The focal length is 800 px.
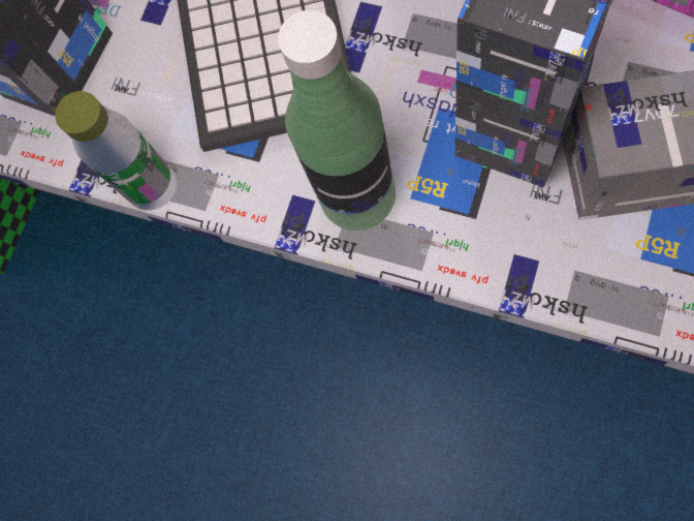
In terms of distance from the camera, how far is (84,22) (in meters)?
0.65

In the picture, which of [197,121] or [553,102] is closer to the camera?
[553,102]

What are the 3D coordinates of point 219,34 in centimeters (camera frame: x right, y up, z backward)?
(-10.5, 18.5, -66.2)

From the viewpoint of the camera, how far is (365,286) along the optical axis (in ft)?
4.85

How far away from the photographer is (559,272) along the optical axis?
1.940ft

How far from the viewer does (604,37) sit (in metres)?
0.64

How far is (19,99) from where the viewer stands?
674 millimetres

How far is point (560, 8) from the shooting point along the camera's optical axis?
17.07 inches

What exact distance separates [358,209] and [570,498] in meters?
0.95

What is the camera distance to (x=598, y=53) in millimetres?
635

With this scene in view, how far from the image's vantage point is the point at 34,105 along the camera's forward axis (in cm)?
67.2

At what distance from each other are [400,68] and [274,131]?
116 mm

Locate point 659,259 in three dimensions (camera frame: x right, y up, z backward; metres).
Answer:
(0.232, 0.000, -0.584)

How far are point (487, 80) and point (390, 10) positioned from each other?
209 mm

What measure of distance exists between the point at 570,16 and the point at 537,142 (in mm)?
121

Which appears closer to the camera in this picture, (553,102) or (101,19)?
(553,102)
